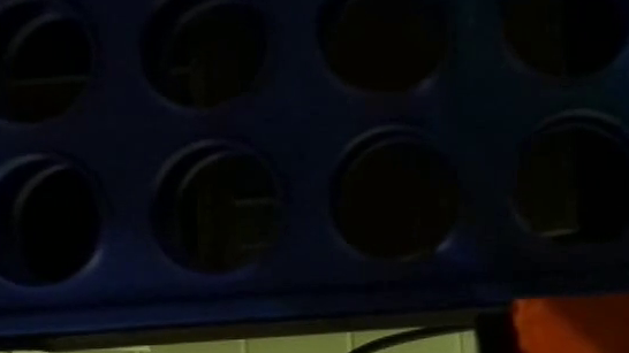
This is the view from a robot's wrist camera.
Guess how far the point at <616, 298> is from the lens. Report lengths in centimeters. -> Estimated at 14.9 cm.
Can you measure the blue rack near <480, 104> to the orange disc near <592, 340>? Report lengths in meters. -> It's about 0.049 m.
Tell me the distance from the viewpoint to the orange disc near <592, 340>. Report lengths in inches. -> 5.8 in.
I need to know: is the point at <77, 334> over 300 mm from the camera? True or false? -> false
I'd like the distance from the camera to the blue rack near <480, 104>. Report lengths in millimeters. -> About 156 mm.
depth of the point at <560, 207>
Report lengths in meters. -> Approximately 0.155 m.
